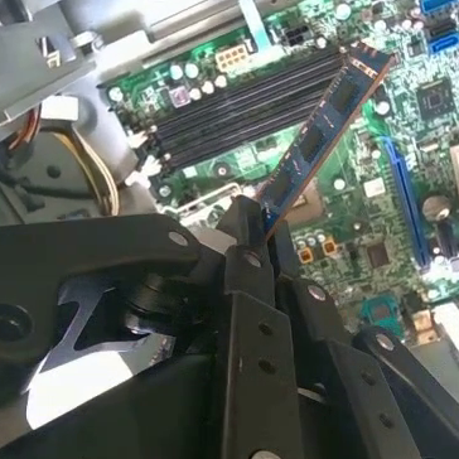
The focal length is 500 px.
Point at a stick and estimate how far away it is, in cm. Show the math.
Position in the image: (327, 131)
Edge pixels: (265, 225), (375, 49)
Size in pixels = √((375 - 265)² + (225 - 49)²) = 208 px
Real size ≈ 5.6 cm
Distance = focal length · real size / size in pixels = 500 · 5.6 / 208 = 13.5 cm
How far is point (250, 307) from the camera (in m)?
0.096
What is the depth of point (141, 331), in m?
0.110
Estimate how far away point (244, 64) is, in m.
0.306
